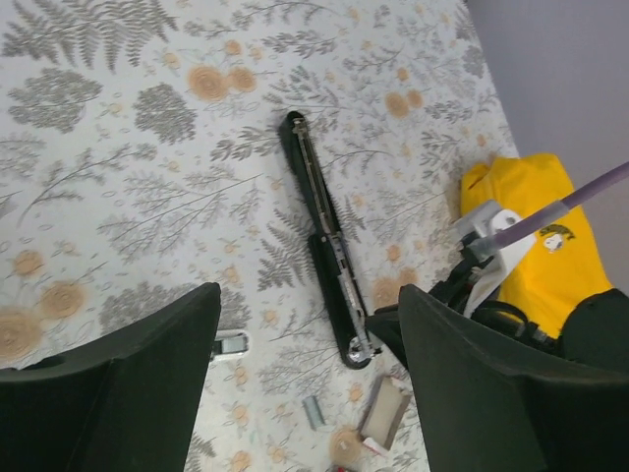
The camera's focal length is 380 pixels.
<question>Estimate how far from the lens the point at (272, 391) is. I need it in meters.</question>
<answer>0.379 meters from the camera.</answer>
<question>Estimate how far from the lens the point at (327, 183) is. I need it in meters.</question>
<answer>0.454 meters from the camera.</answer>
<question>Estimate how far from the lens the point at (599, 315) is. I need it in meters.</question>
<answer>0.207 meters from the camera.</answer>
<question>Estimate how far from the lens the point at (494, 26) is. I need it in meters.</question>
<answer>0.679 meters from the camera.</answer>
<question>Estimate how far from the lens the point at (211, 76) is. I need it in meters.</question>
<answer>0.405 meters from the camera.</answer>
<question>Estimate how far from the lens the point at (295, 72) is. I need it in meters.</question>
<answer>0.458 meters from the camera.</answer>
